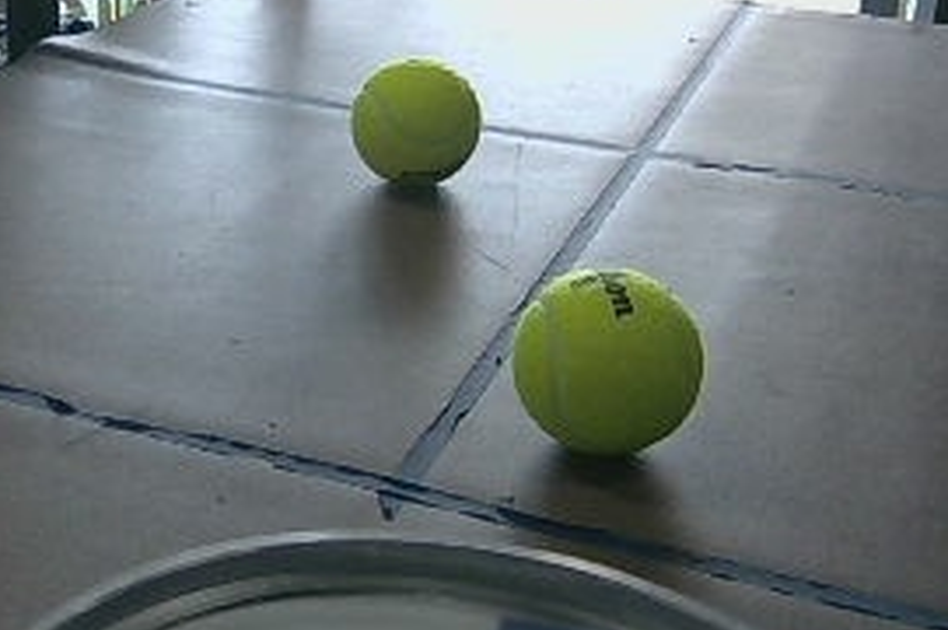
1. I'd like to know the width of the ball located at (x=606, y=358). Report lengths in inches.
Roughly 2.6 in.
